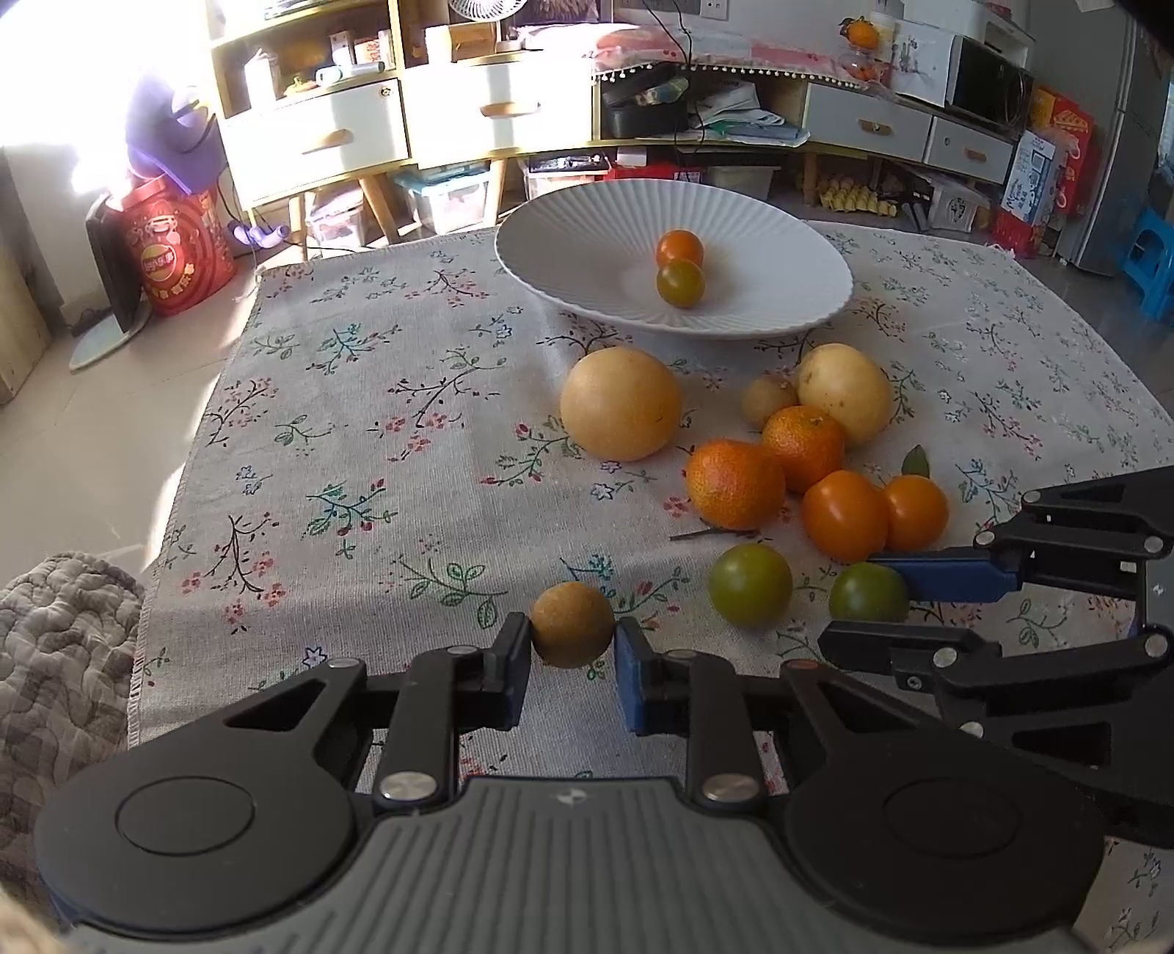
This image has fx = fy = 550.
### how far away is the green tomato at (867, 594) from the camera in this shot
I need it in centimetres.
15.0cm

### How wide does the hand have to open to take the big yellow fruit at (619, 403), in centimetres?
5.0cm

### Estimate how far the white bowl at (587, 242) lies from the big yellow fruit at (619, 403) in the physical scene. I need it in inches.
6.8in

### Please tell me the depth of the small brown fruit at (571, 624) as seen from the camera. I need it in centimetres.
14.7cm

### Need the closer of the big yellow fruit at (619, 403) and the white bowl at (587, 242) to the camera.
the big yellow fruit

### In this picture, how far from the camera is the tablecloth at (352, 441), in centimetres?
23.6cm

